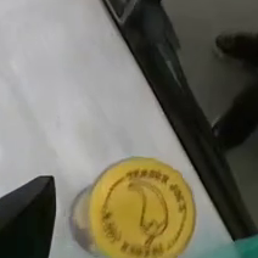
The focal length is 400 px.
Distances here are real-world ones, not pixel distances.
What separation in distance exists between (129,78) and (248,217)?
0.140m

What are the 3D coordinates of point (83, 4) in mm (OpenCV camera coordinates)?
(-36, -98, 309)

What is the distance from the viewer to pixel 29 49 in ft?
0.952

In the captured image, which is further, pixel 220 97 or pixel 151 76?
pixel 220 97

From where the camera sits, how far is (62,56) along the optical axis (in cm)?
29.5

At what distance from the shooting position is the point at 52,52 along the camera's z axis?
29.3cm

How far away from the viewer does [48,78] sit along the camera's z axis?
0.945 feet

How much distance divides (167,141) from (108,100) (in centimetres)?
5.4

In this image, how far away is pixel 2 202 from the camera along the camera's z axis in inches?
3.37

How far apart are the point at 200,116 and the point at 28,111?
130mm

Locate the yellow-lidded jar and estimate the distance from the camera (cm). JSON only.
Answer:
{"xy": [142, 213], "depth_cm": 16.8}

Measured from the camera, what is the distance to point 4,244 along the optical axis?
72 millimetres

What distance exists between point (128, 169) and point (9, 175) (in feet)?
0.413

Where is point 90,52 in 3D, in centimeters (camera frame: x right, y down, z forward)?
(-2.9, -5.8, 30.0)

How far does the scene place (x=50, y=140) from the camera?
27.8 centimetres

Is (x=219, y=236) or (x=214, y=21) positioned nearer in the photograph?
(x=219, y=236)

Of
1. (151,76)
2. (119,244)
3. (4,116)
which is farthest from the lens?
(151,76)

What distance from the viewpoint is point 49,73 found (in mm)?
289
